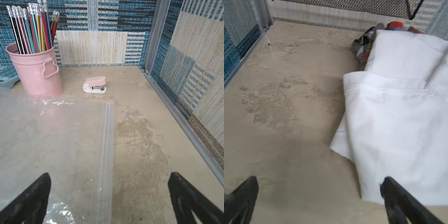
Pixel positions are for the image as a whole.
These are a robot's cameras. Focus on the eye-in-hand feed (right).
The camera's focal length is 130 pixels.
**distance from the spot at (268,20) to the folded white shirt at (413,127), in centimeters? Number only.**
46.8

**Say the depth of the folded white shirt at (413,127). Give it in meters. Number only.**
0.175

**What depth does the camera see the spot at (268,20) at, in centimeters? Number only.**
38.0

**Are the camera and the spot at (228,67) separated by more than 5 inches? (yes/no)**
Yes

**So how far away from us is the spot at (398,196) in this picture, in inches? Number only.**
3.2

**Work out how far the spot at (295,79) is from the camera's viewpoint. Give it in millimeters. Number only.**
269

